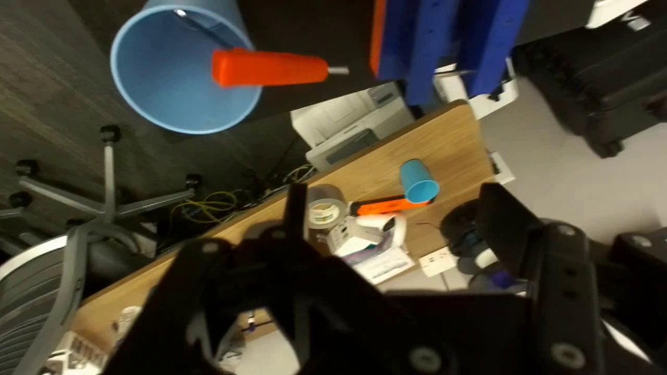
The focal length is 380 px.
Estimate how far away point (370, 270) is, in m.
1.044
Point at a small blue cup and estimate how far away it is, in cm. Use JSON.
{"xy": [420, 185], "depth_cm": 84.8}
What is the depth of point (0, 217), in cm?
163.2
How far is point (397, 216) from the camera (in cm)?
97.9
